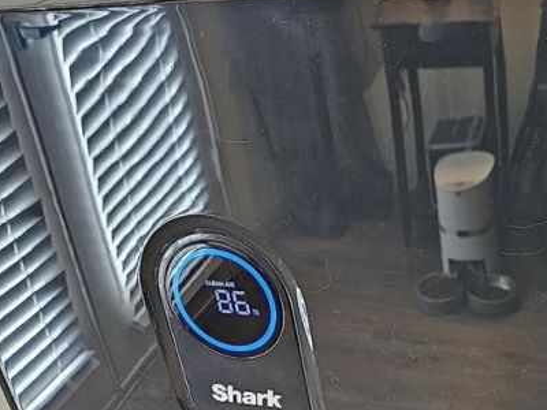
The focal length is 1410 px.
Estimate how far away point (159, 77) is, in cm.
86.0
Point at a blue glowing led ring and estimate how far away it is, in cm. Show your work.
Location: (192, 321)
Edges: (181, 258), (268, 342)
Apparent size = sqrt((268 - 181)^2 + (342 - 258)^2) = 121 px
Physical size ≈ 8.0 cm
Distance = focal length * physical size / apparent size = 1410 * 8.0 / 121 = 93.2 cm
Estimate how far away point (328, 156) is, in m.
0.84
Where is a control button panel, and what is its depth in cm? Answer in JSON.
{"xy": [234, 338], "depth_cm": 94.1}
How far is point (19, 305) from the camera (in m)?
1.00
